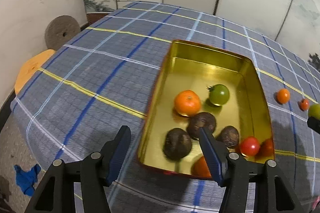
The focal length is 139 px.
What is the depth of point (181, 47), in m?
0.27
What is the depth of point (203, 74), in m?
0.28
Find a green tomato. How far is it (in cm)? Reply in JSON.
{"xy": [219, 94], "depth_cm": 20.8}
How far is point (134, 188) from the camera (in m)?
0.14
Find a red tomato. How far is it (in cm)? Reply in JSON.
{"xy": [249, 145], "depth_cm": 15.8}
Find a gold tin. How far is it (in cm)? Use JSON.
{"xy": [208, 49], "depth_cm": 26.4}
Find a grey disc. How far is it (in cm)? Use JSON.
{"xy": [61, 31], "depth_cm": 106.1}
